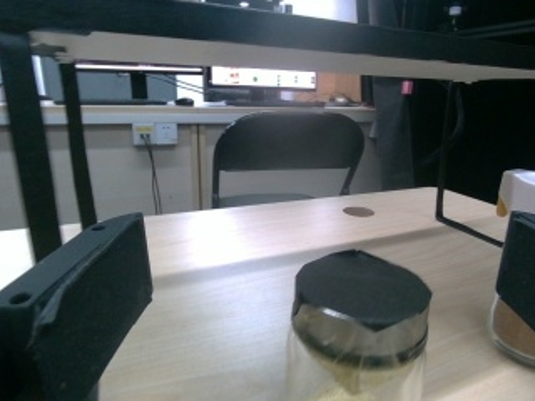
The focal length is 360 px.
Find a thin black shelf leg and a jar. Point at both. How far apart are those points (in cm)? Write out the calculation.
Thin black shelf leg: pixel (25, 117), depth ≈ 14.6 cm
Jar: pixel (356, 338), depth ≈ 12.6 cm
Gap across the image ≈ 15.4 cm
Depth gap = 14.6 - 12.6 = 2.0 cm
Straight-line distance = √(gap across the image² + depth gap²) = √(15.4² + 2.0²) = 15.5 cm
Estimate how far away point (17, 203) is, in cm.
131.7
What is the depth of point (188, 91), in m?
1.892
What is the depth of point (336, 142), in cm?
103.5
